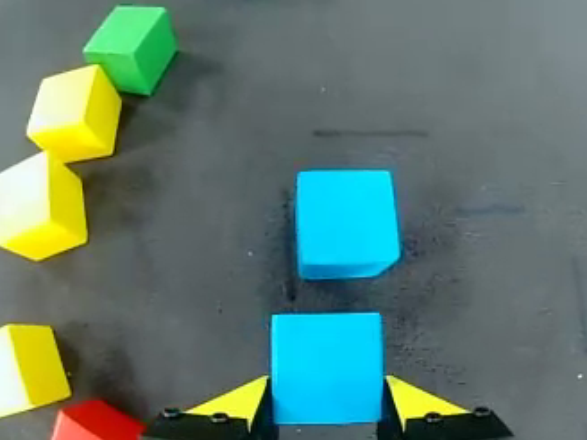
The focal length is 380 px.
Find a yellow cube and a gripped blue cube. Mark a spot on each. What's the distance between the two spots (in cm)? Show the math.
Yellow cube: pixel (36, 195), depth: about 10.2 cm
Gripped blue cube: pixel (326, 356), depth: about 9.5 cm
Gap across the image: about 11.5 cm
Depth gap = 10.2 - 9.5 = 0.7 cm
Total distance = sqrt(gap across the image^2 + depth gap^2) = sqrt(11.5^2 + 0.7^2) = 11.5 cm
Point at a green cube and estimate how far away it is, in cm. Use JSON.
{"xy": [133, 43], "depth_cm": 12.3}
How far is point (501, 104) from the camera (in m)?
0.169
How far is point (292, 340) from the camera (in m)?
0.095
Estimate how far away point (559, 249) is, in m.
0.153
